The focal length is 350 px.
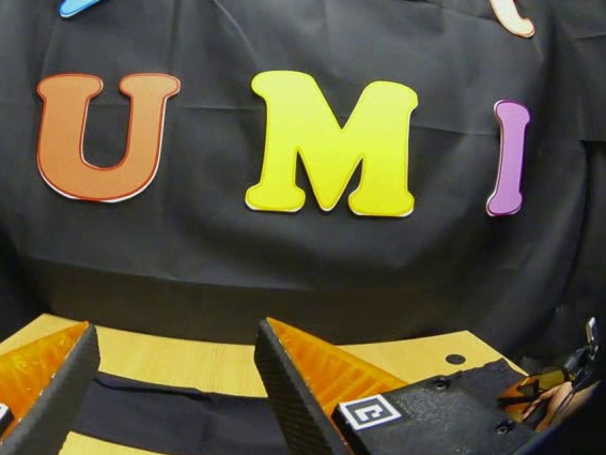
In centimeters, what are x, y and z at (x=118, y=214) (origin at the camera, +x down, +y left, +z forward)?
(-2.3, 35.3, 58.6)

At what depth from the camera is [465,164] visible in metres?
0.723

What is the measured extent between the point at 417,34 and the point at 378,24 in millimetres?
106

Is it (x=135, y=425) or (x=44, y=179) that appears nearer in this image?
(x=135, y=425)

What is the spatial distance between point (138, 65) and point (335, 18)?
0.460 metres

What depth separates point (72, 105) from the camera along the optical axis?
555 millimetres

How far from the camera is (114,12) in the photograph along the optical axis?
0.553m

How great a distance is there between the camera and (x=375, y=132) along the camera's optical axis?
0.671 m

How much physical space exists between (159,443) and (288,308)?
0.400 m

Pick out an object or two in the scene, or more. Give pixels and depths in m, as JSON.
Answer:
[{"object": "jeans", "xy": [174, 428], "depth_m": 0.391}]

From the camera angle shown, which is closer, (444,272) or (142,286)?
(142,286)

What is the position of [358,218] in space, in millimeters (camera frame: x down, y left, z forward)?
(-17, -115, 697)

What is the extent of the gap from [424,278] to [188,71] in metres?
0.718

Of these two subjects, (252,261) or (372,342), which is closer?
(252,261)

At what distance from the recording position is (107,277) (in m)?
0.594

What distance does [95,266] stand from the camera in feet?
1.915

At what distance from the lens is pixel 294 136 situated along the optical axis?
636 millimetres

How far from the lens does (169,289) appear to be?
625 millimetres
